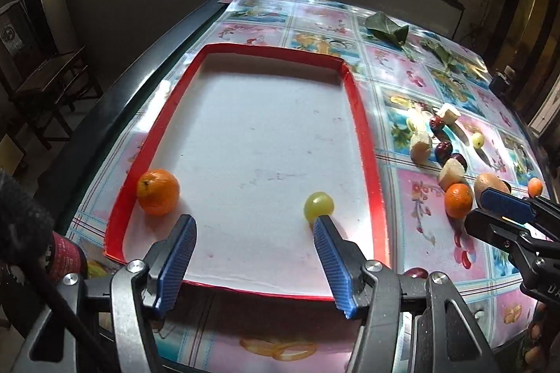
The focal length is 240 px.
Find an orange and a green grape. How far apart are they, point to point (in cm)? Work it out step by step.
Orange: pixel (158, 192), depth ≈ 17.0 cm
Green grape: pixel (318, 205), depth ≈ 17.5 cm
Gap in the image plane ≈ 12.2 cm
Depth gap = 17.5 - 17.0 = 0.5 cm
Total distance = √(gap in the image plane² + depth gap²) = √(12.2² + 0.5²) = 12.2 cm
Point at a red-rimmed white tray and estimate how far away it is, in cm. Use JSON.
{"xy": [359, 111], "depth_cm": 23.7}
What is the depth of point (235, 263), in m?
0.167
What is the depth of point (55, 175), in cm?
20.3
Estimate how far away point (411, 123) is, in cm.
27.1
